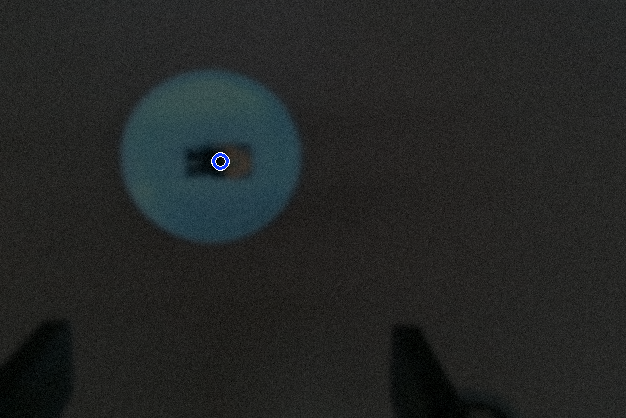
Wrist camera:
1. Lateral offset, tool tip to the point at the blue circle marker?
Left 39 millimeters.
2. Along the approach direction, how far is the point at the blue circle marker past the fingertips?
~404 millimeters.
